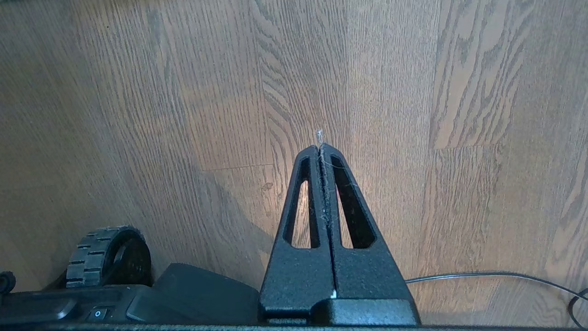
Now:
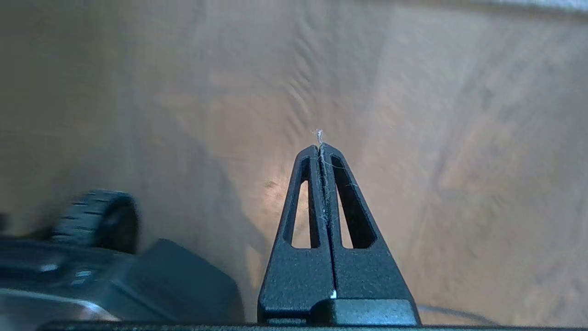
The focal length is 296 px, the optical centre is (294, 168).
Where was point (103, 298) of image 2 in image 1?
out of view
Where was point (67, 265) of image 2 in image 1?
[80, 309]
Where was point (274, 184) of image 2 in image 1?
[271, 184]
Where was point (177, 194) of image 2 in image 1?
[179, 216]
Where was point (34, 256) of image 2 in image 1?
[45, 306]
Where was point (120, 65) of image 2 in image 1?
[92, 102]
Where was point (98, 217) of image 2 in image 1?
[104, 255]
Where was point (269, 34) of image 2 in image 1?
[229, 36]
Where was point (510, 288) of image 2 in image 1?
[535, 236]
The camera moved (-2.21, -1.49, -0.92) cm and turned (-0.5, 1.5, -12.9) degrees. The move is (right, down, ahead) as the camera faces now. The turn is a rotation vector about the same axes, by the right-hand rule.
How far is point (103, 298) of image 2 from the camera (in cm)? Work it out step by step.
Match in image 1: out of view, so can't triangulate
Estimated depth ≈ 32.9 cm
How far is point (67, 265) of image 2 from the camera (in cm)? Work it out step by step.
Match in image 1: (80, 309)
Lens distortion: small
With the camera's turn undone = (80, 309) rotated by (0.5, -1.5, 12.9) degrees = (42, 256)
Parallax in x = 42 − 67 = -25 px
Pixels from centre = 42 − 294 = -252 px
Depth = (focal length × move right − pixels from centre × move ahead) / parallax = (296 × (-2.21) − (-252) × (-0.92)) / (-25) = (-654.16 − 231.84) / (-25) = -886 / (-25) = 35.4 cm
